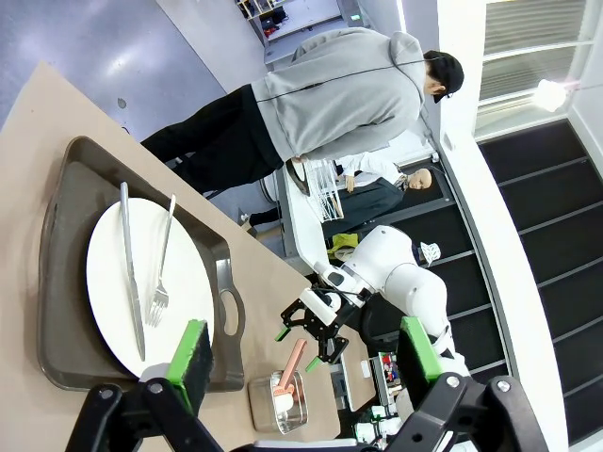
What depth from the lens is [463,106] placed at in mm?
3390

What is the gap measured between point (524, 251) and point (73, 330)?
13.412 ft

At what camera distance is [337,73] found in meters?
1.038

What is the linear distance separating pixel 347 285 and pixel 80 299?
463mm

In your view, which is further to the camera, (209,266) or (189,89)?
(189,89)

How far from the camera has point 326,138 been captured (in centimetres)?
113.9

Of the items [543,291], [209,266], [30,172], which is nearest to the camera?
[30,172]

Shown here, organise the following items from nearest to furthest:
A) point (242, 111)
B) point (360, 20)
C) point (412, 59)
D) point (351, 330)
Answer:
point (412, 59), point (242, 111), point (351, 330), point (360, 20)

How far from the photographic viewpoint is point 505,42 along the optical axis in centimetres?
271.5

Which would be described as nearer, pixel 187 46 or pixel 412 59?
pixel 412 59

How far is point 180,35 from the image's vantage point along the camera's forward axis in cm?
264.0

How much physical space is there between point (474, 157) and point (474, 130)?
35.2 cm

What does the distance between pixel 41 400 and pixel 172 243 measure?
0.305 metres

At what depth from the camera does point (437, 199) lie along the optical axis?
4.172m

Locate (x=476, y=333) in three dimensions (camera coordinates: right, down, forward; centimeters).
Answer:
(206.0, 120.5, 353.6)

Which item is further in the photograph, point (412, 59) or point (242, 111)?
point (242, 111)

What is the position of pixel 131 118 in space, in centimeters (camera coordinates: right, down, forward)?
(-98.1, -65.5, 175.1)

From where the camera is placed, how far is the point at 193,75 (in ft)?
8.956

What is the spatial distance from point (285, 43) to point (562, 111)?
3768mm

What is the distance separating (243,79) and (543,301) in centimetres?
424.4

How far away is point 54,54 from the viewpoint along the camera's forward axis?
119.0 centimetres

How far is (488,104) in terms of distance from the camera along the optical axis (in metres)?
3.572

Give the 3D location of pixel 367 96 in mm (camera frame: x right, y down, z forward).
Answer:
(217, -432, 1030)
